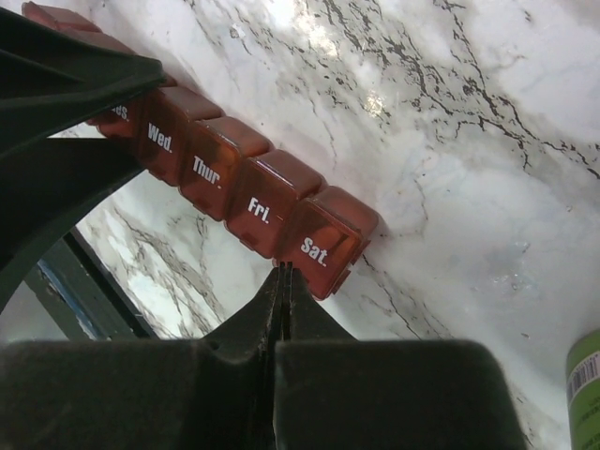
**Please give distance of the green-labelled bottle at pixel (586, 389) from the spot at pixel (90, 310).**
roughly 35.8 cm

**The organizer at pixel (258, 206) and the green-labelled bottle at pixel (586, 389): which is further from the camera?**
The organizer is more distant.

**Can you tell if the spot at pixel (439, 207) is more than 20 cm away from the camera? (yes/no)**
No

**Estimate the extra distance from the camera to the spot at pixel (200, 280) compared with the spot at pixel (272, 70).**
Approximately 8.0 cm.

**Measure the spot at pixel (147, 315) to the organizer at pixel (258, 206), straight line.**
It comes to 18.3 cm.

